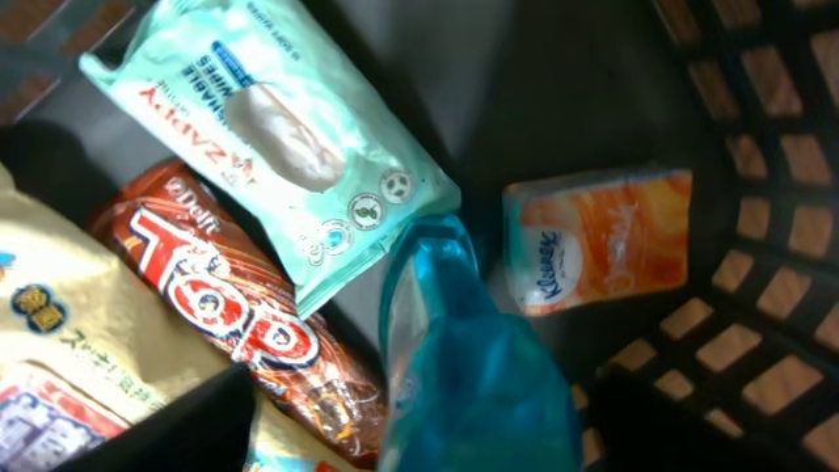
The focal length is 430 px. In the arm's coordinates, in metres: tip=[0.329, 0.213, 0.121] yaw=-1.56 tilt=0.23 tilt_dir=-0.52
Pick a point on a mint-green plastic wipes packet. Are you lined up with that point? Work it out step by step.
Mint-green plastic wipes packet: pixel (234, 79)
Spot straight below the gripper: (394, 256)
Offset right in the image ≈ -0.054 m
Offset up in the image ≈ 0.072 m
Image right, in the arm's axes = (cos(yaw), sin(yaw)) = (cos(-1.56), sin(-1.56)) = (0.011, -1.000)
Image up, in the arm's axes = (-sin(yaw), cos(yaw)) = (1.000, 0.011)
Move = offset right × image right + offset up × image up = -0.054 × (0.011, -1.000) + 0.072 × (1.000, 0.011) = (0.071, 0.055) m
Target = tip + move = (0.329, 0.213) + (0.071, 0.055) = (0.400, 0.268) m
Distance to move = √(0.071² + 0.055²) = 0.090 m
Lined up (within 0.02 m)? 0.090 ≥ 0.02, so no
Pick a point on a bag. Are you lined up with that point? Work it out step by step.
Bag: pixel (102, 355)
Spot straight below the gripper: (394, 256)
Offset right in the image ≈ -0.110 m
Offset up in the image ≈ -0.026 m
Image right, in the arm's axes = (cos(yaw), sin(yaw)) = (cos(-1.56), sin(-1.56)) = (0.011, -1.000)
Image up, in the arm's axes = (-sin(yaw), cos(yaw)) = (1.000, 0.011)
Move = offset right × image right + offset up × image up = -0.110 × (0.011, -1.000) + (-0.026) × (1.000, 0.011) = (-0.027, 0.110) m
Target = tip + move = (0.329, 0.213) + (-0.027, 0.110) = (0.302, 0.323) m
Distance to move = √((-0.027)² + 0.110²) = 0.113 m
Lined up (within 0.02 m)? 0.113 ≥ 0.02, so no
